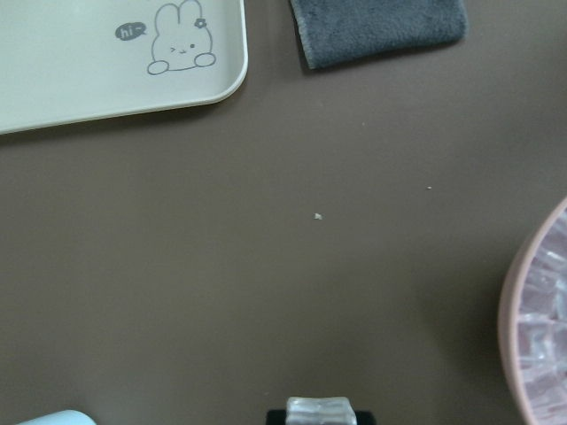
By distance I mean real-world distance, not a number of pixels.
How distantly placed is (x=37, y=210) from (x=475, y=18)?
387 mm

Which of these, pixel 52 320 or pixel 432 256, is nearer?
pixel 432 256

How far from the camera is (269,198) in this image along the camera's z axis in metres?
0.32

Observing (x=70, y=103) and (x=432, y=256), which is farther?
(x=70, y=103)

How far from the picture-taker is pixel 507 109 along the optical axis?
0.979 feet

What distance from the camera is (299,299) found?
0.30 metres

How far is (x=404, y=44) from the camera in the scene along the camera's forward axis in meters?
0.31

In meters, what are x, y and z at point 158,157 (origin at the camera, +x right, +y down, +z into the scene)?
(-0.104, -0.045, 0.338)

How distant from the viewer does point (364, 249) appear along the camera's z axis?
0.991ft

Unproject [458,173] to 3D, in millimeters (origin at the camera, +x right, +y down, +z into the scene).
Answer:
(127, -28, 298)

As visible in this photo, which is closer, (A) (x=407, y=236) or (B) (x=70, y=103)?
(A) (x=407, y=236)

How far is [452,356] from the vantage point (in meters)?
0.28

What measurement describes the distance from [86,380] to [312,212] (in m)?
0.22

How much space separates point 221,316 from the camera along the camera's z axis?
1.024 ft

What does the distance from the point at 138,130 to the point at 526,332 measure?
1.016 ft

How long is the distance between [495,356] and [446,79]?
7.95 inches

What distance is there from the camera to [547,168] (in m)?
0.29

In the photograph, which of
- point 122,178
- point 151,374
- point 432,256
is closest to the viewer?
point 432,256

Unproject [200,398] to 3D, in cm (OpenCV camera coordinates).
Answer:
(-6.3, 14.1, 30.6)

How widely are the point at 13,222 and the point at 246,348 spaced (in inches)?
9.03

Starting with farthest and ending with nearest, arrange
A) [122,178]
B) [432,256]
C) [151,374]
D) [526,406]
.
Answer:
[122,178] > [151,374] > [432,256] > [526,406]

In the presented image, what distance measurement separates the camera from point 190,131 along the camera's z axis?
13.23 inches

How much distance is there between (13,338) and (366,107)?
1.124ft
